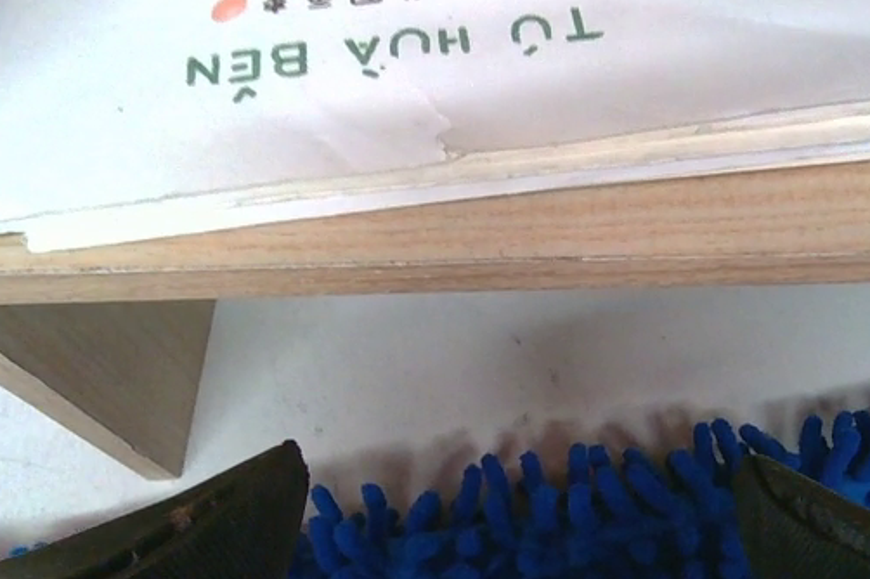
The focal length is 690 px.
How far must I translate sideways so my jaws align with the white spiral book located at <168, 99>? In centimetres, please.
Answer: 7.0 centimetres to the left
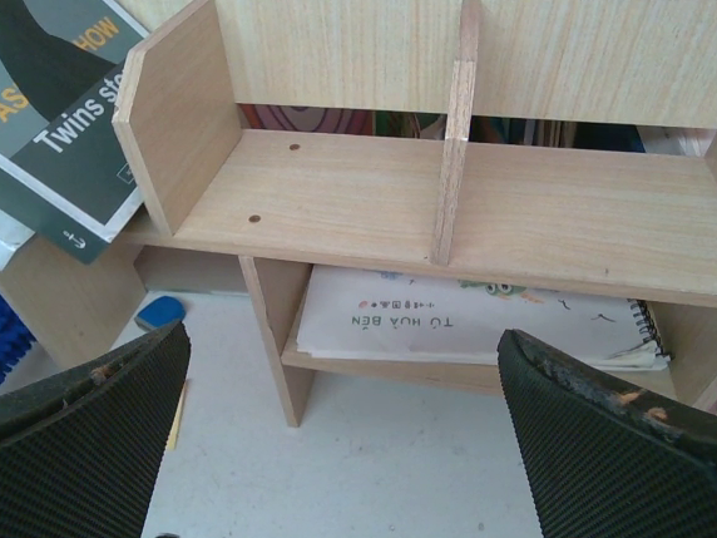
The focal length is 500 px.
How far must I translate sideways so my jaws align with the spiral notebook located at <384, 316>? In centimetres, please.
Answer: 3.0 centimetres to the right
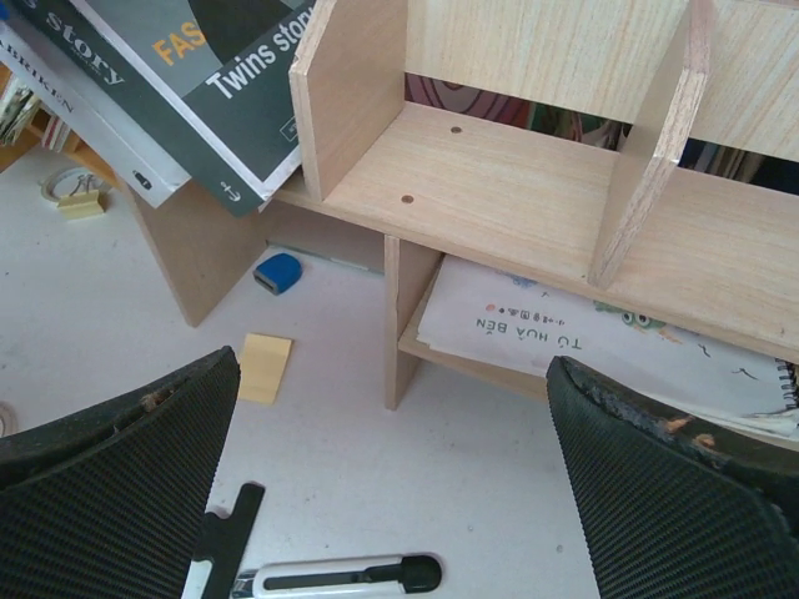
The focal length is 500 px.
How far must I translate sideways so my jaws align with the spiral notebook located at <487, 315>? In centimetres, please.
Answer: 7.4 centimetres to the right
